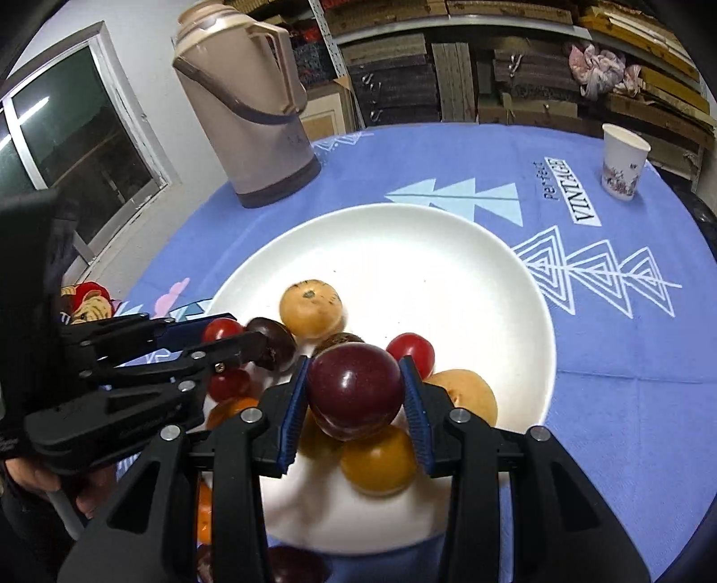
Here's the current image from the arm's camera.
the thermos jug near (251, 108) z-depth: 281 millimeters.
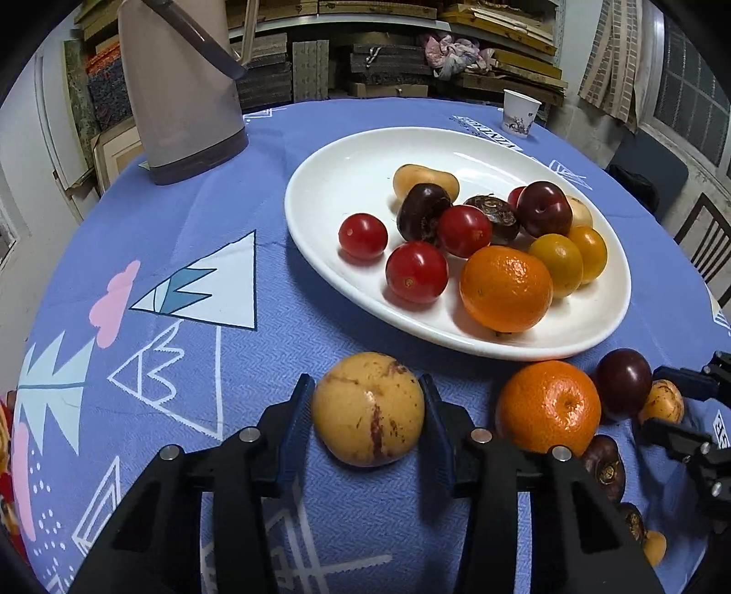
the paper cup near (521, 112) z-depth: 348 millimeters.
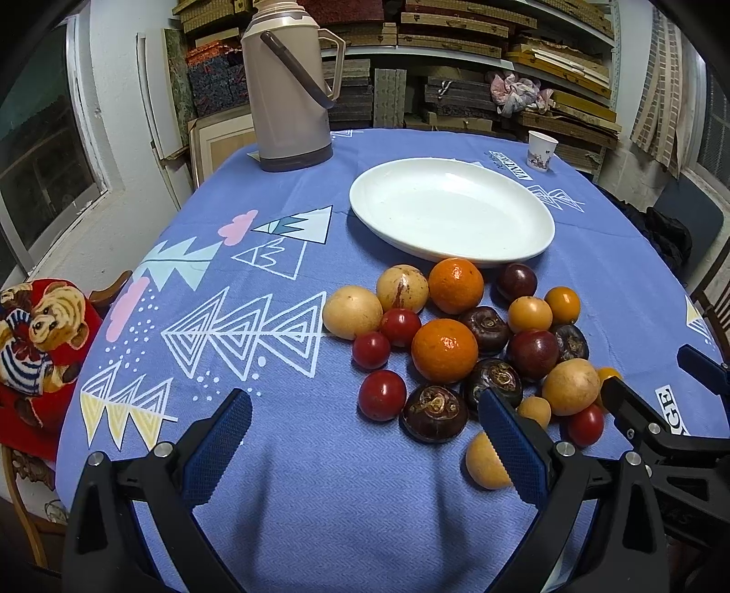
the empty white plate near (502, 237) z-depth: 300 millimeters.
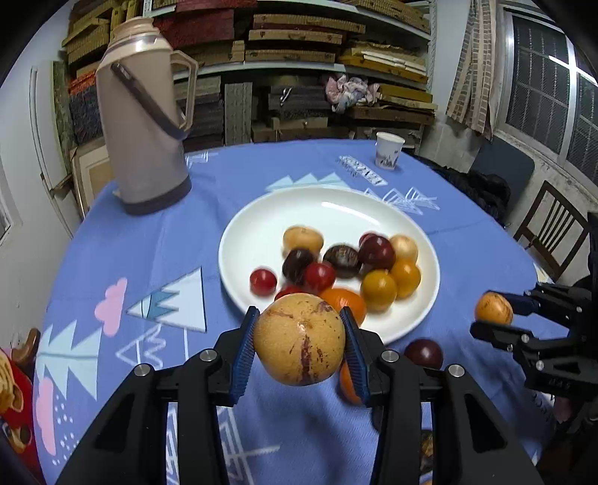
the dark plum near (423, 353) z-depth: 164 millimeters.
